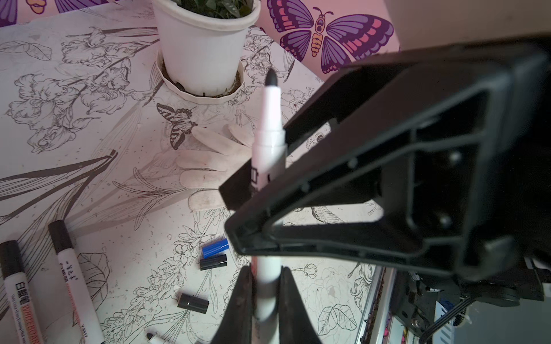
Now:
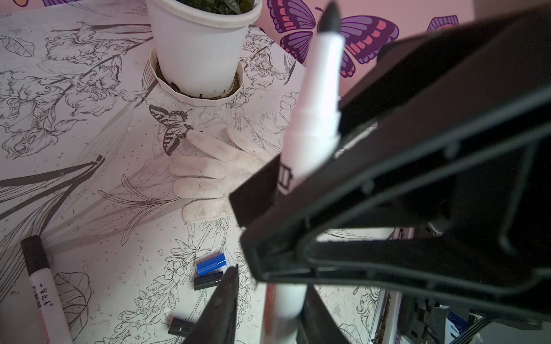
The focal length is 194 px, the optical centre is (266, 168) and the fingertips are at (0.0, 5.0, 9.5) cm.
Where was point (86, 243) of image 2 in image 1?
[104, 227]
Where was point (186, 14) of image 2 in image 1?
[190, 19]
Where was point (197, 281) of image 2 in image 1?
[202, 262]
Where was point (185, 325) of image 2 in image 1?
[192, 300]
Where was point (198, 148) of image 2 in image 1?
[202, 143]
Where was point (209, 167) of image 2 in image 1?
[212, 160]
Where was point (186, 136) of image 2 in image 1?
[191, 132]
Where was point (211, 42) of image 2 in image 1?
[213, 44]
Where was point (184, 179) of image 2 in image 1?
[189, 171]
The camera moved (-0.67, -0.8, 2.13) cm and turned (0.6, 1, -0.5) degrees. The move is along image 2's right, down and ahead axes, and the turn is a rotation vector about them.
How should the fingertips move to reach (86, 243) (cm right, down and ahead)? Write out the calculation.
Match in image 1: (104, 227)
Lens distortion: small
Without the rotation = (104, 227) rotated by (-0.6, -1, 0.5) degrees = (97, 229)
Parallax in y = 229 - 243 = -14 px
Pixels from centre = 229 - 168 = 61 px
Depth = (focal length * move down - pixels from centre * move ahead) / parallax = (194 * (-0.8) - 61 * 2.13) / (-14) = (-155.2 - 129.93) / (-14) = -285.13 / (-14) = 20.4 cm
Right of the camera ≈ -19.0 cm
Down from the camera ≈ 7.4 cm
From the fingertips = (right, down, depth) - fingertips = (-19.0, 7.4, 20.4) - (0.0, 5.0, 9.5) = (-19.0, 2.4, 10.9) cm
Between the fingers? no
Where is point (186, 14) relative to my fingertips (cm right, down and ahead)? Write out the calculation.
Match in image 1: (190, 19)
Lens distortion: small
Without the rotation = (190, 19) rotated by (-0.6, -1, 0.5) degrees = (188, 21)
Parallax in y = 21 - 14 = 7 px, too small to triangulate
Depth by eye ≈ 21.4 cm
Right of the camera ≈ -8.7 cm
Down from the camera ≈ -16.0 cm
From the fingertips = (right, down, depth) - fingertips = (-8.7, -16.0, 21.4) - (0.0, 5.0, 9.5) = (-8.7, -21.0, 11.9) cm
Between the fingers? no
